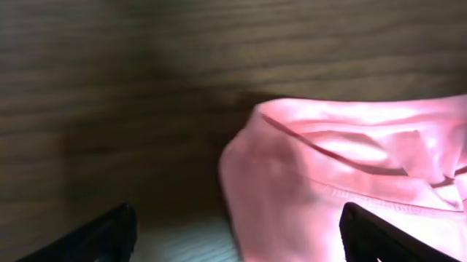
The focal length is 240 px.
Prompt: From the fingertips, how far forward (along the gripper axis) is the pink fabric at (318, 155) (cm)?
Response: 5.6 cm.

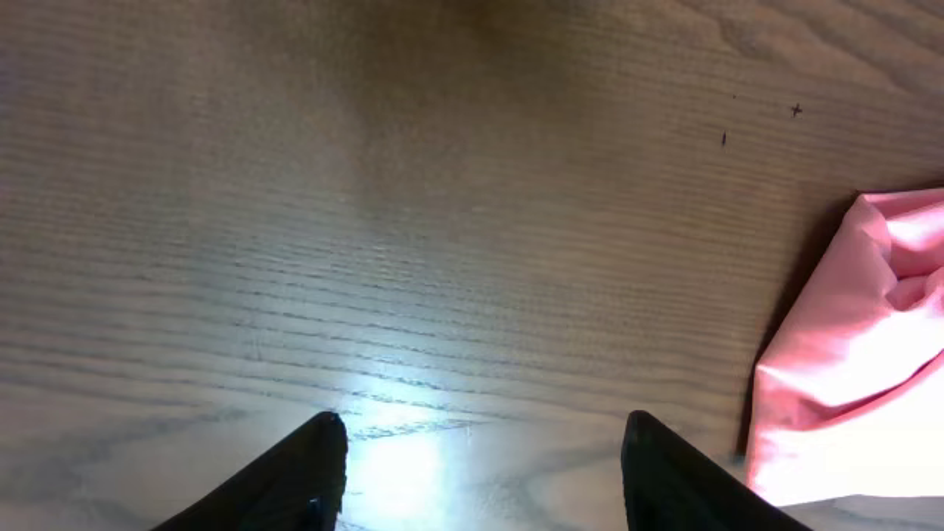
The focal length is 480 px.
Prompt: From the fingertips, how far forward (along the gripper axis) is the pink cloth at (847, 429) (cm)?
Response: 10.9 cm.

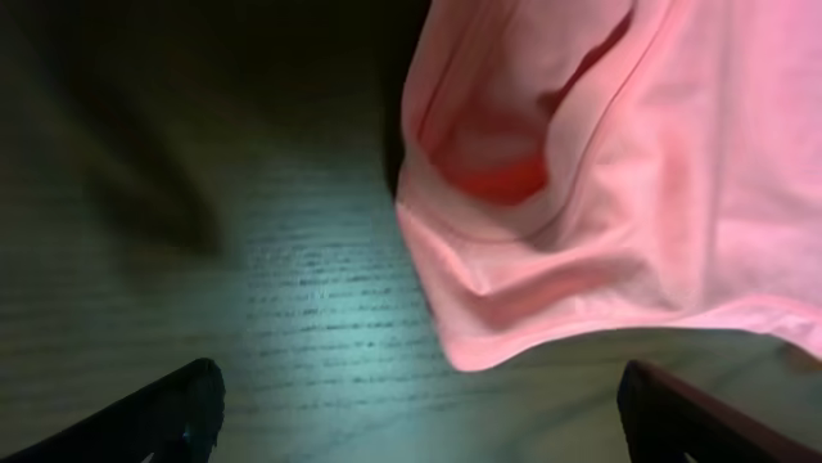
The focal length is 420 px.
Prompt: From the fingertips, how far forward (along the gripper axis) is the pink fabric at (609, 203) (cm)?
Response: 6.1 cm.

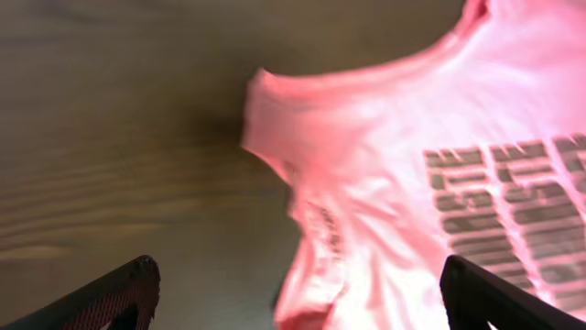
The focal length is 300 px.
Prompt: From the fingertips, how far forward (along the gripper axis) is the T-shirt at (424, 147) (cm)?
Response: 21.3 cm.

